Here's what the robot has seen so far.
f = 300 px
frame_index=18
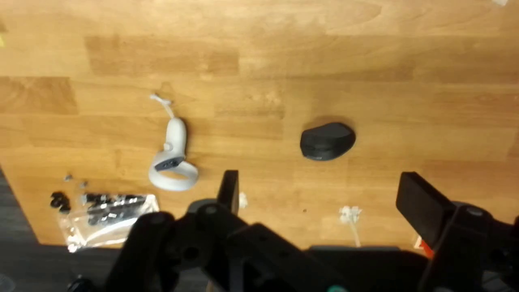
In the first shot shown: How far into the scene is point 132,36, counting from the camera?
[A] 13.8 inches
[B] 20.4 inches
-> B
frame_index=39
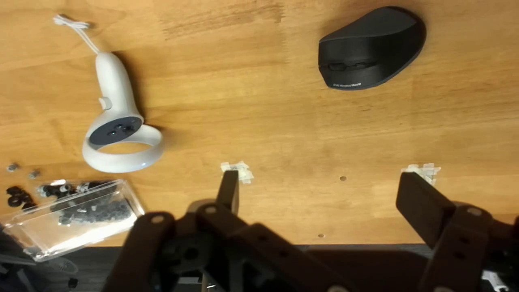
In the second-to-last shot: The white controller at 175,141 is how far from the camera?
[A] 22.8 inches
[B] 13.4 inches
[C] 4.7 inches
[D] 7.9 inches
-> A
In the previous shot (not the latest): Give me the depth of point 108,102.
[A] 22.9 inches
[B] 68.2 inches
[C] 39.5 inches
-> A
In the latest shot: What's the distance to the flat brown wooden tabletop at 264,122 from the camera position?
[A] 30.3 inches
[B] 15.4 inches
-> B
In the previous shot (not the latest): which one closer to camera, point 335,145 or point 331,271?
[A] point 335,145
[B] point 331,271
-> B
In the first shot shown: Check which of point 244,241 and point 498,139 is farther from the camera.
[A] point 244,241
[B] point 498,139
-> B
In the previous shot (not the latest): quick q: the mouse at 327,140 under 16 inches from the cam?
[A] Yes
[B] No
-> B
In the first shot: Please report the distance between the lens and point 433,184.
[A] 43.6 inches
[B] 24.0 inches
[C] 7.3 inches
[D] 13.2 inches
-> B
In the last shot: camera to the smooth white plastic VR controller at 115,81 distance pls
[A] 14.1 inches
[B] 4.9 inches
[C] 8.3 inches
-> A
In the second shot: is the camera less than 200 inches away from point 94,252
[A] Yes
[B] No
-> A
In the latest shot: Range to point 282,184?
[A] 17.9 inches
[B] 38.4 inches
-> A
